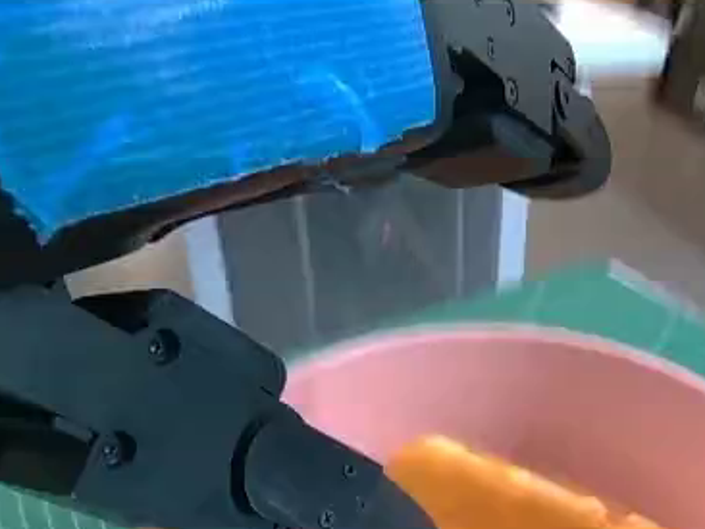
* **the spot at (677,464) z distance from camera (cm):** 24
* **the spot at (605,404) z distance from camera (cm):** 26
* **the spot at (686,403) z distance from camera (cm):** 24
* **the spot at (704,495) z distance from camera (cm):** 23
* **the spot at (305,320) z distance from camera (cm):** 128
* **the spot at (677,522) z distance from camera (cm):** 23
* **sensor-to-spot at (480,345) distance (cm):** 28
